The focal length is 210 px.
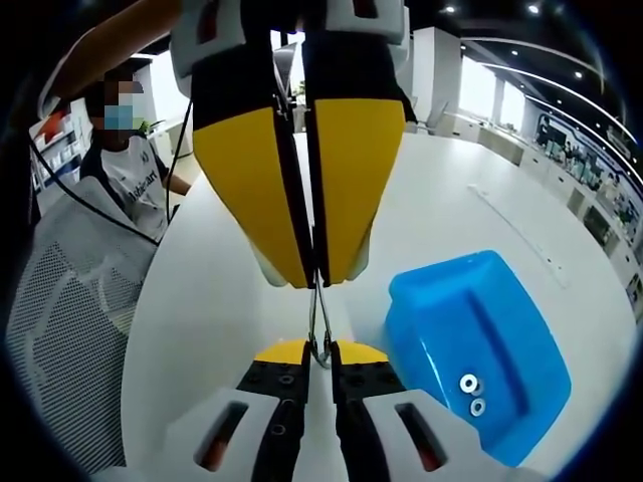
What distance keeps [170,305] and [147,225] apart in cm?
64.9

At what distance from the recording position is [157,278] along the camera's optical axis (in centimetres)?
19.9

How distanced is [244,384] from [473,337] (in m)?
0.185

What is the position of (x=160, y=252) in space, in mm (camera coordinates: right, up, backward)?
(-228, -9, -233)

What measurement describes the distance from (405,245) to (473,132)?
3.197m

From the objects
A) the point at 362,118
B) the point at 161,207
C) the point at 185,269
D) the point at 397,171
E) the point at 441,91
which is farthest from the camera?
the point at 441,91

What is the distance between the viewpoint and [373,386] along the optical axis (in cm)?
6.4

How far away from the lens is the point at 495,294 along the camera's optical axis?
147 millimetres

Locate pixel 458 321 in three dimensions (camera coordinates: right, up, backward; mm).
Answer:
(123, -69, -157)

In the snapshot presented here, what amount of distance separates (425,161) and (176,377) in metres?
0.605

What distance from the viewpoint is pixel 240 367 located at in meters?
0.137

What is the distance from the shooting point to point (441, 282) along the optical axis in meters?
0.153

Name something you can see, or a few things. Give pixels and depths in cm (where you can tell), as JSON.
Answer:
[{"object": "seated person", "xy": [132, 170]}, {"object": "container", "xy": [482, 331], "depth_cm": 14.5}]

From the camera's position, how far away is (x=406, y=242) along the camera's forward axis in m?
0.240

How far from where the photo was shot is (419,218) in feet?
0.908

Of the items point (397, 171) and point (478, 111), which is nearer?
point (397, 171)

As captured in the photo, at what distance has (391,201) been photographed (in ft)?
1.015

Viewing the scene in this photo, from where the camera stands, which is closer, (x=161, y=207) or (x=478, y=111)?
(x=161, y=207)
